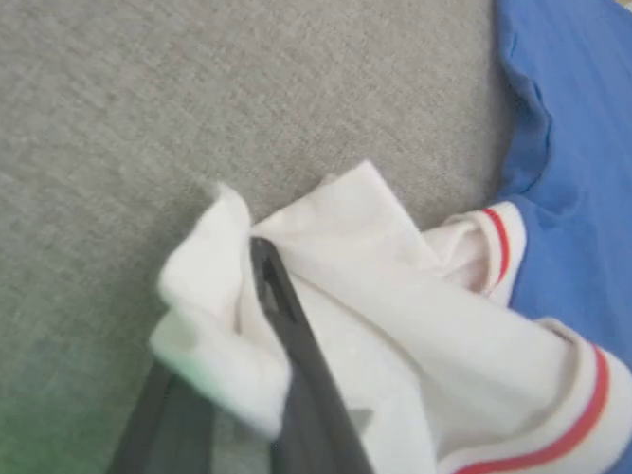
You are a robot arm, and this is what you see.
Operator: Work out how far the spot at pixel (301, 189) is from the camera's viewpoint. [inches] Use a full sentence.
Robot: From the lens, the spot at pixel (301, 189) is about 4.5in away.
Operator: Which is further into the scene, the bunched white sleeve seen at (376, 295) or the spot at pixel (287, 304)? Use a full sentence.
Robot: When the bunched white sleeve seen at (376, 295) and the spot at pixel (287, 304) are compared by camera distance, the farther is the bunched white sleeve seen at (376, 295).
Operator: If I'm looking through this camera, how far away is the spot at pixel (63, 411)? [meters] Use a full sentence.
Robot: The camera sees the spot at pixel (63, 411) at a depth of 0.075m.
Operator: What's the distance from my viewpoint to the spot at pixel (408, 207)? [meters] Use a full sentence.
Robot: Along the camera's viewing axis, the spot at pixel (408, 207) is 0.138m out.
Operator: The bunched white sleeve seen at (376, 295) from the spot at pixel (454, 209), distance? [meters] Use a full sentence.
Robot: The bunched white sleeve seen at (376, 295) and the spot at pixel (454, 209) are 0.058m apart.
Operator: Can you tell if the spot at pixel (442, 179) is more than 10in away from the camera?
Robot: No.
